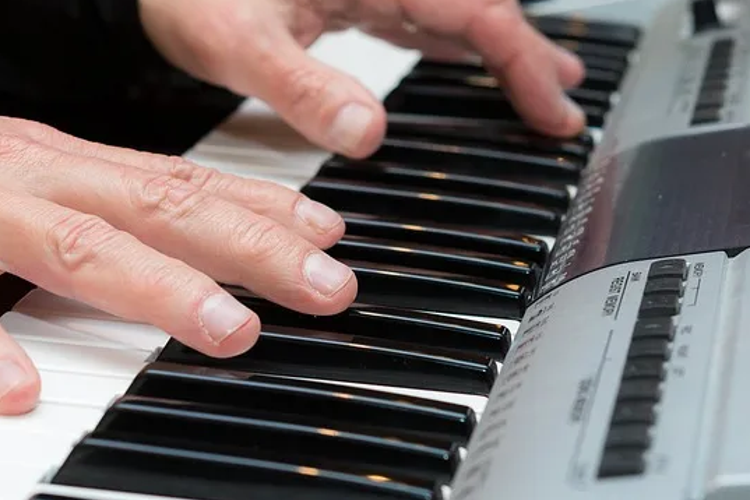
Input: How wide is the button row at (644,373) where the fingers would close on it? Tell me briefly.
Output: Best guess: 0.3 inches.
